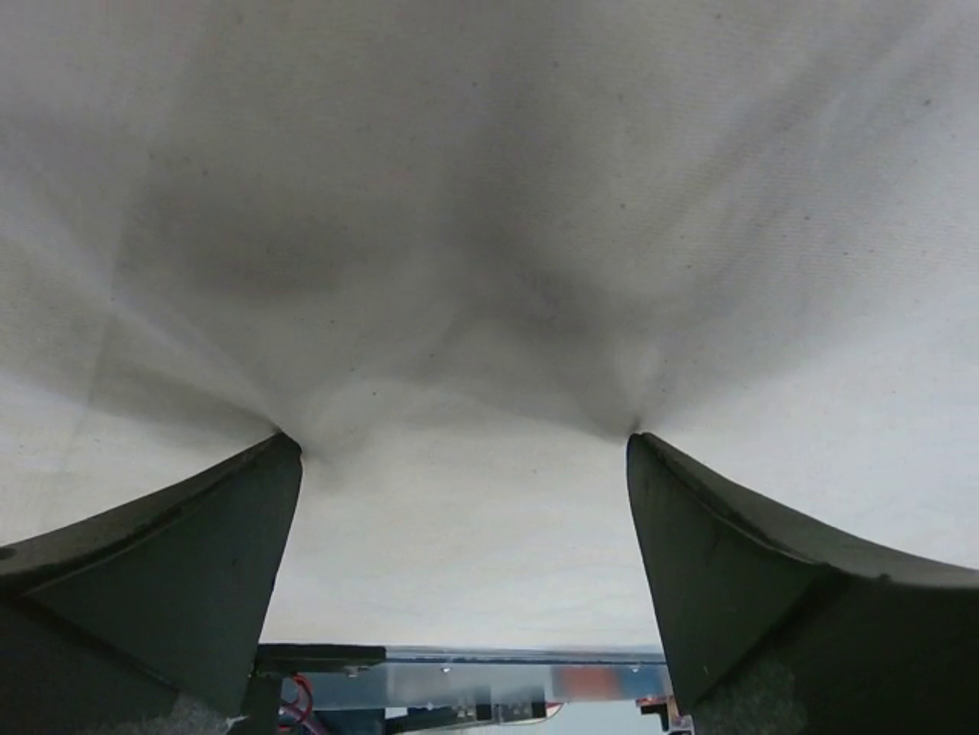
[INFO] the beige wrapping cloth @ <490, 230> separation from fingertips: 70 millimeters
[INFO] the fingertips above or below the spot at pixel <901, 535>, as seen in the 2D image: above
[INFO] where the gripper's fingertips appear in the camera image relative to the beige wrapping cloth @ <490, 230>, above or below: below
